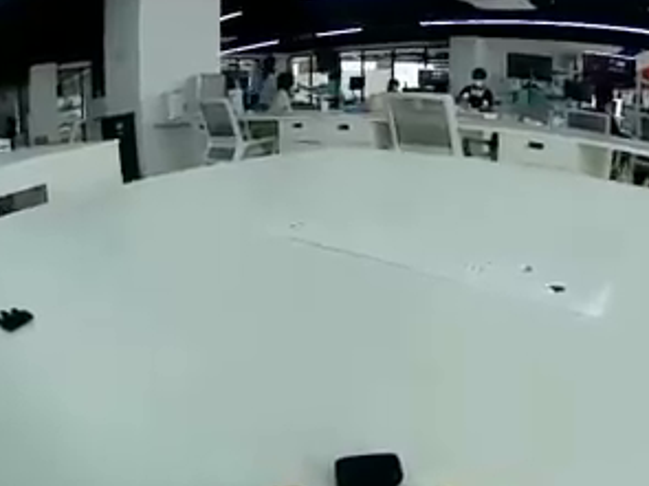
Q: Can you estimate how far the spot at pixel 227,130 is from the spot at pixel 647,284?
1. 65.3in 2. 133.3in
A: 2
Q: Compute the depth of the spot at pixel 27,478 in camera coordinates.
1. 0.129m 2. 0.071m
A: 1
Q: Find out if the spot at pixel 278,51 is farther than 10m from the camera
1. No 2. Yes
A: 1
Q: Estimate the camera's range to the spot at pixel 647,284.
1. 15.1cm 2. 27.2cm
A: 2
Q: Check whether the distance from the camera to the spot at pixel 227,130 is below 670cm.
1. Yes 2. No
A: 1
